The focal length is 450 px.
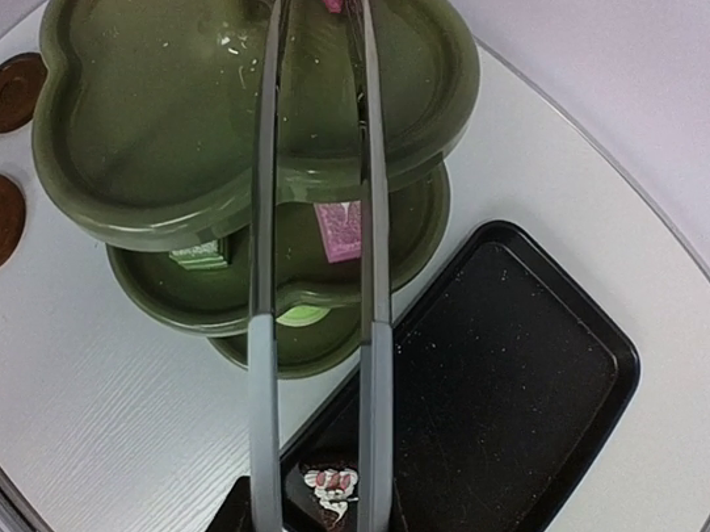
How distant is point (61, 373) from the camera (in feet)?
1.134

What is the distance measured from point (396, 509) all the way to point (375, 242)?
0.054 metres

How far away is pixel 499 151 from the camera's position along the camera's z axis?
0.460 m

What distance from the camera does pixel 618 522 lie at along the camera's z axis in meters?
0.383

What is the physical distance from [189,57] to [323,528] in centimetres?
35.9

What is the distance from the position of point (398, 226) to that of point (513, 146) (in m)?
0.267

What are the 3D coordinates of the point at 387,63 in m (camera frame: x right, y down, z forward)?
(0.014, -0.079, 0.165)

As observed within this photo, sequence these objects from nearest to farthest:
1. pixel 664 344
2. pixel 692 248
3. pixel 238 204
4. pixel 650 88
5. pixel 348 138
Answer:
pixel 238 204, pixel 348 138, pixel 650 88, pixel 664 344, pixel 692 248

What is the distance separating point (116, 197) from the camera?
0.472ft

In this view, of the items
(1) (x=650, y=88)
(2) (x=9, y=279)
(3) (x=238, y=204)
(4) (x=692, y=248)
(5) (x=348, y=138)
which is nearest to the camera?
(3) (x=238, y=204)

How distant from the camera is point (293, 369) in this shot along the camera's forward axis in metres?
0.364

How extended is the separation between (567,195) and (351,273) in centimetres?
32.2

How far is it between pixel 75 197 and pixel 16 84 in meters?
0.438

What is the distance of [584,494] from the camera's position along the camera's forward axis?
38.6 centimetres

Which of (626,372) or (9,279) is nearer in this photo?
(9,279)

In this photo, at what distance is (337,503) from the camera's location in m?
0.324

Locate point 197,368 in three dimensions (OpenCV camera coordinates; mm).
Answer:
(-136, 89, 367)

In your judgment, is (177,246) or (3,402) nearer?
(177,246)

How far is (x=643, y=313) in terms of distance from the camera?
443 mm

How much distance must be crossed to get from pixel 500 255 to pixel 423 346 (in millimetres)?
120

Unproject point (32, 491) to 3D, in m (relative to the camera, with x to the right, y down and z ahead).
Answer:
(-0.303, 0.216, 0.313)

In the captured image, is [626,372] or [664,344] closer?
[626,372]

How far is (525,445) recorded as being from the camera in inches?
15.39
